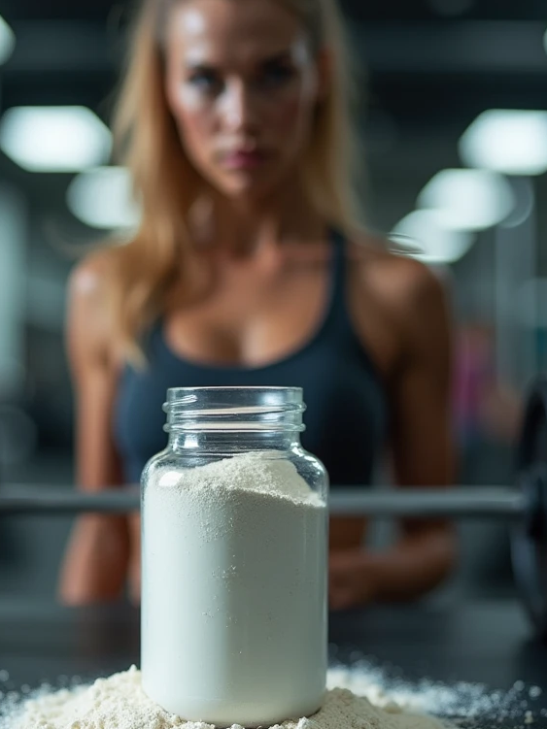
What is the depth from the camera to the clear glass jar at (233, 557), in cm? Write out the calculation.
Opposite edges: (235, 386), (233, 725)
Real size across the view ≈ 19.8 cm
Apparent size = √((235 − 233)² + (725 − 386)²) = 339 px
Focal length ≈ 990 px
Distance from the camera = focal length × real size / apparent size = 990 × 19.8 / 339 = 57.8 cm
